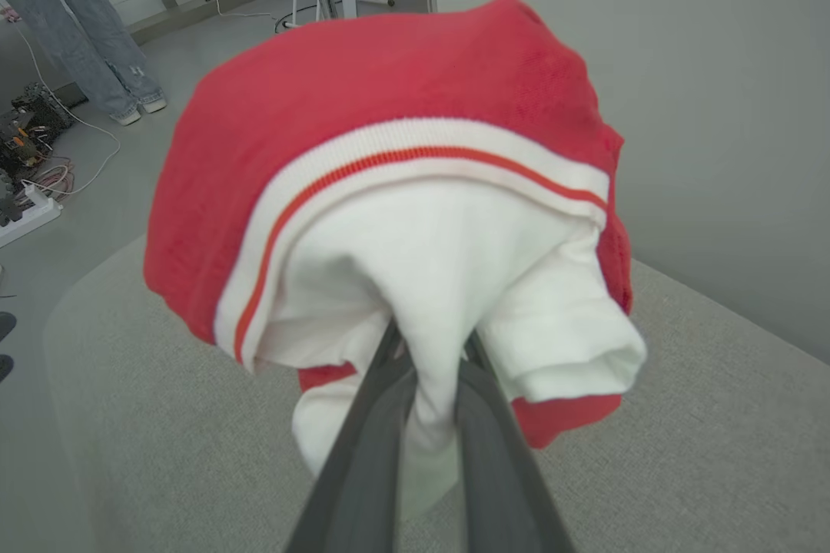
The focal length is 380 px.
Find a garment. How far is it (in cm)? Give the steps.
Location: (100, 56)
Endpoints: (62, 67), (122, 23)
Size in pixels = √((122 − 62)² + (67 − 23)²) = 74 px
Physical size ≈ 32.7 cm
Distance from the camera = focal length × physical size ÷ size in pixels = 380 × 32.7 ÷ 74 = 167.9 cm
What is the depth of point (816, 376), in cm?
27.4
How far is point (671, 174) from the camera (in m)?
0.462
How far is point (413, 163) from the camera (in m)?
0.080
